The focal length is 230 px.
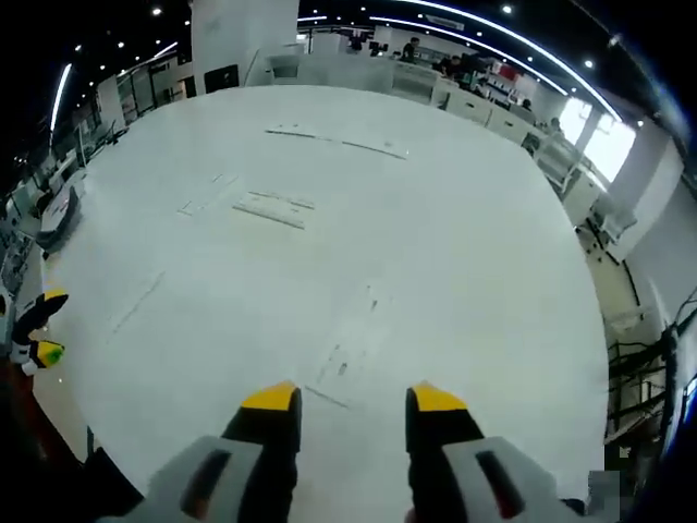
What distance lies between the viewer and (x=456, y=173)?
35.8 centimetres

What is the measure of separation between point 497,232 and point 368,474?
1.075ft

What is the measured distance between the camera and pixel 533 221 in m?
0.320

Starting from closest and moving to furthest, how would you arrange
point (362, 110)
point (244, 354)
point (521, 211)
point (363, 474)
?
point (363, 474) < point (244, 354) < point (521, 211) < point (362, 110)

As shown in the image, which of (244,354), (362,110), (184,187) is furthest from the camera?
(362,110)

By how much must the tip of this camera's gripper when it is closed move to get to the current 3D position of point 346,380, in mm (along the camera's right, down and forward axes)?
(-14, 22, 33)

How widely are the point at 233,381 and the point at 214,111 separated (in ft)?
2.802

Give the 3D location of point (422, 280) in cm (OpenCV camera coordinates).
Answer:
(7.0, 0.3, 21.8)

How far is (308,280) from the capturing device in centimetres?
20.6

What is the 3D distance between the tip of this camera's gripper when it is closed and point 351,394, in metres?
0.044

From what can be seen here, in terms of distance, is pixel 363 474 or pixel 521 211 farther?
pixel 521 211

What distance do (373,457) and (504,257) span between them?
0.894 feet

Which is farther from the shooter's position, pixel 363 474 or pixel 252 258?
pixel 252 258

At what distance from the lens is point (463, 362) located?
17.5 centimetres

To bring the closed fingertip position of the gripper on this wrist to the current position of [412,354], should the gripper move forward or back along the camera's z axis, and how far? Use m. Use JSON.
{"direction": "forward", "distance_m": 0.049}

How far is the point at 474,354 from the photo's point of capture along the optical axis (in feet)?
0.588

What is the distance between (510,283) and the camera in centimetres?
22.9

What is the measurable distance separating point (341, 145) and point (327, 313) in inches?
12.60

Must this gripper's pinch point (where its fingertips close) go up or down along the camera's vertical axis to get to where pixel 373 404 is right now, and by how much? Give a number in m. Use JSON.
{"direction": "down", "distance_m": 0.039}

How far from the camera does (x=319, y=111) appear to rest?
48.5cm

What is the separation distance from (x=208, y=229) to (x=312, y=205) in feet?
0.424

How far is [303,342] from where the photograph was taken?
0.571 ft

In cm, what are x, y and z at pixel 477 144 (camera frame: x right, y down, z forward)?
(35.9, -37.9, 49.8)

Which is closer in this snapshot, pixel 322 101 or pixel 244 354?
pixel 244 354

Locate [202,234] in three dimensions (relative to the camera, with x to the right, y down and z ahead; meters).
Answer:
(-0.174, -0.050, 0.224)

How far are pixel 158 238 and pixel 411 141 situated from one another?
490mm

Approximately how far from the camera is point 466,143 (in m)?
0.482
